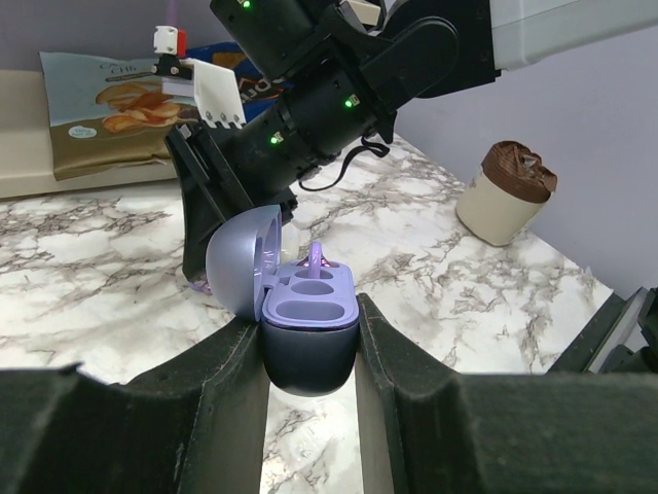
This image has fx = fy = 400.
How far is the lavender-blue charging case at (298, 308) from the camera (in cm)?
11.2
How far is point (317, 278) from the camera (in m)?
0.13
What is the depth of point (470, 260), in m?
0.57
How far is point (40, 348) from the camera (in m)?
0.29
